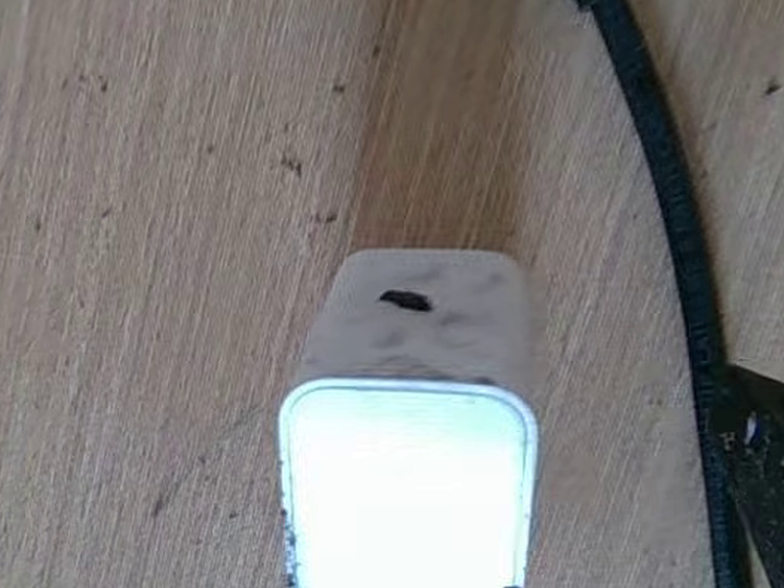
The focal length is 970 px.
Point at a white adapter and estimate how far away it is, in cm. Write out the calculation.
Position in the image: (410, 429)
Edge pixels: (284, 503), (530, 503)
Size in the image = 530 - 284 = 246 px
Physical size: about 2.7 cm
Distance from the camera = focal length * physical size / size in the image = 970 * 2.7 / 246 = 10.6 cm
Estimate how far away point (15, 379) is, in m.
0.176
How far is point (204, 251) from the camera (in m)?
0.164
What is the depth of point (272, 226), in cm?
16.0
